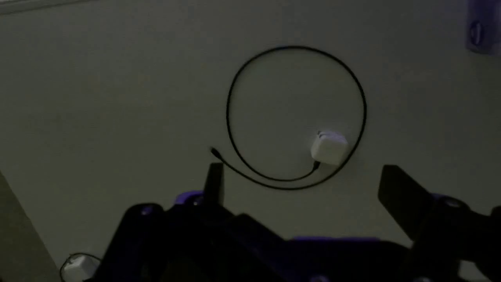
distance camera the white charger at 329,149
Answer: 44.1 centimetres.
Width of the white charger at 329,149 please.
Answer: 5.5 centimetres.
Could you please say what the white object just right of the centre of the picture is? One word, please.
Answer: Charger
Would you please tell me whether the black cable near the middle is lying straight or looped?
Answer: The black cable is lying in a loop.
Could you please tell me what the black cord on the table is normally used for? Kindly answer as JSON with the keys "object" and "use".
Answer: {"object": "black cord", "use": "carrying power or data between devices"}
